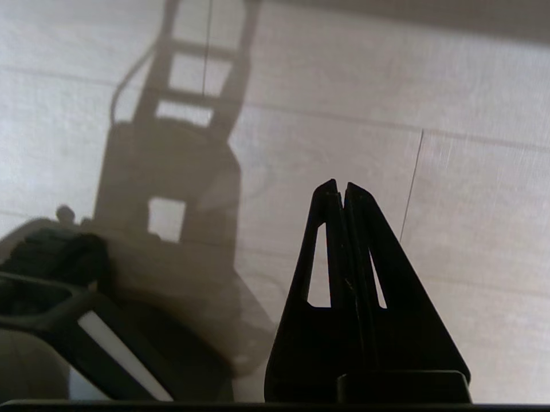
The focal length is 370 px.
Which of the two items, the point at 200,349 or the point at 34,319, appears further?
the point at 200,349

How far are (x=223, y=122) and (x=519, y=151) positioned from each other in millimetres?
383

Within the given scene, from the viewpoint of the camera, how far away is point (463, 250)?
0.47 meters

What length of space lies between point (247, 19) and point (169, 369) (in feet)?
1.33

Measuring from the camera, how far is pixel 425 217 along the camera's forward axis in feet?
1.56

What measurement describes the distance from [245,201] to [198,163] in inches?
3.14

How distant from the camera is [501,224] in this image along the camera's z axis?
0.46 metres

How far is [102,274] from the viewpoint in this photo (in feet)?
1.72

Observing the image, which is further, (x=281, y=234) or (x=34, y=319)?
(x=281, y=234)

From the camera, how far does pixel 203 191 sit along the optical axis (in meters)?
0.51

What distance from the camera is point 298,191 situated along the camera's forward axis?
0.49 meters

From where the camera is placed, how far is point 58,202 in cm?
54.6

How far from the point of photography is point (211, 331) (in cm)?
55.6

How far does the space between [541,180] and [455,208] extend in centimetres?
11.4

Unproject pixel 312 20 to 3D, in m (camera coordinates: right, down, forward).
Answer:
(0.046, -0.226, 0.446)

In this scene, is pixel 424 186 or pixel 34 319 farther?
pixel 424 186

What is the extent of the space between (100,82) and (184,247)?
24.3cm

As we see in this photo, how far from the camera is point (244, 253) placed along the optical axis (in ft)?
1.72

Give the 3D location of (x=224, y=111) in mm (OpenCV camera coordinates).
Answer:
(-65, -122, 486)

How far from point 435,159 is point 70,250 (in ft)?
1.52

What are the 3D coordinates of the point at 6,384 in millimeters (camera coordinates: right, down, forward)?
(-210, 141, 309)
